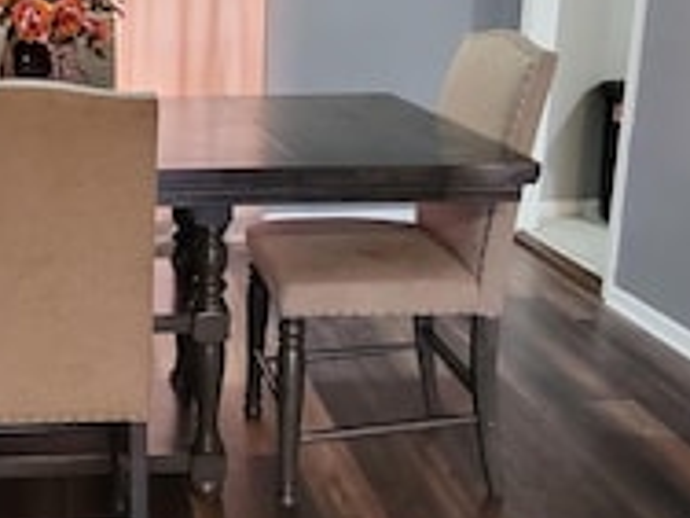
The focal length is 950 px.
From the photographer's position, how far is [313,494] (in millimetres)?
2305

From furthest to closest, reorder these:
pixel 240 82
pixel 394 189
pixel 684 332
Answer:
pixel 240 82, pixel 684 332, pixel 394 189

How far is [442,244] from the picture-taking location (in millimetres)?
2388

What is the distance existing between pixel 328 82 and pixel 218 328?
2.31 m

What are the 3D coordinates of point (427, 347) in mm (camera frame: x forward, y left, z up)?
(2580, -174, -213)

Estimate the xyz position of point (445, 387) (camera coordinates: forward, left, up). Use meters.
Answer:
(2.91, -0.24, -0.35)

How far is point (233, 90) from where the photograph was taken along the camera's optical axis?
13.2 feet

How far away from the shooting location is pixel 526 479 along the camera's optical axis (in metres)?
2.50

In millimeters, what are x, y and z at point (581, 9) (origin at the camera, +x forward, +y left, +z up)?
(4377, -944, 1078)

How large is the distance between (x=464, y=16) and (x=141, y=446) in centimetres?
309

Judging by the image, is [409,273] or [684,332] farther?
[684,332]

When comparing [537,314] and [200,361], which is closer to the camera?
[200,361]

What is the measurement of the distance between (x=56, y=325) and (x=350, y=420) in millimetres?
1313

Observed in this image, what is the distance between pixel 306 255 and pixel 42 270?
86 cm

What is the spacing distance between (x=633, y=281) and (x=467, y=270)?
4.95ft

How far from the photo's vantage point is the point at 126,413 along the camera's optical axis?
5.24ft

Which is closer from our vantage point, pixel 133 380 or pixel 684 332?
pixel 133 380

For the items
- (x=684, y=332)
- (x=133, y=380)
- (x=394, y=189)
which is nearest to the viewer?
(x=133, y=380)

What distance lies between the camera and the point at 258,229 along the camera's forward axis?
7.93 ft

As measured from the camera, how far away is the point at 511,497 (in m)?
2.41

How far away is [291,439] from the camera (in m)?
2.18

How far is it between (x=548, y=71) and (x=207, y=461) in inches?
44.5

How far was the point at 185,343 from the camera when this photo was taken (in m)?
2.59
